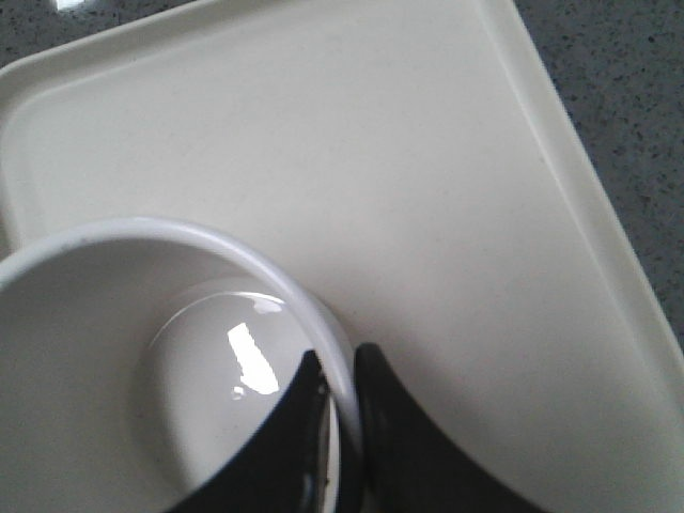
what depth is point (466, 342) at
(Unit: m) 0.196
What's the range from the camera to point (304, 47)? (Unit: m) 0.218
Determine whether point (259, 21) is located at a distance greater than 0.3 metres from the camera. no
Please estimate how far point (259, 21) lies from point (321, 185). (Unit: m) 0.073
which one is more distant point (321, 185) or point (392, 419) point (321, 185)
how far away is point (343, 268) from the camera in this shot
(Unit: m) 0.201
